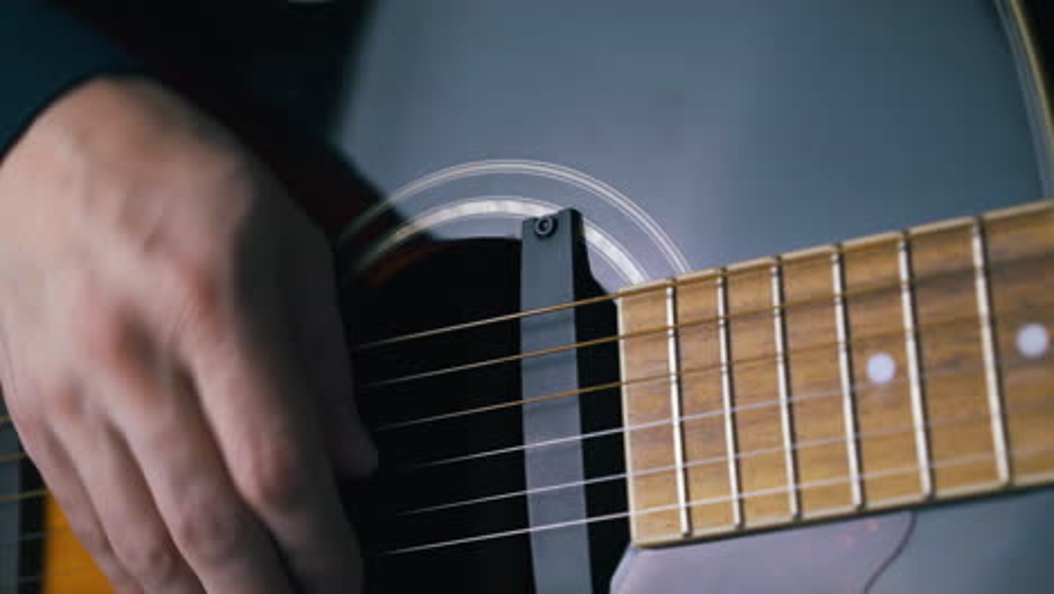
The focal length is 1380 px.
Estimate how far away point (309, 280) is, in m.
0.364
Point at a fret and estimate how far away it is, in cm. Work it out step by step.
Position in the image: (953, 358)
Edge pixels: (940, 226), (965, 491)
Span in pixels = sqrt((965 - 940)^2 + (491 - 226)^2) = 266 px
Actual span ≈ 5.5 cm
Depth = focal length * actual span / span in pixels = 1380 * 5.5 / 266 = 28.5 cm
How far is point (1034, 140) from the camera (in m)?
0.292
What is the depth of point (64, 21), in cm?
39.8
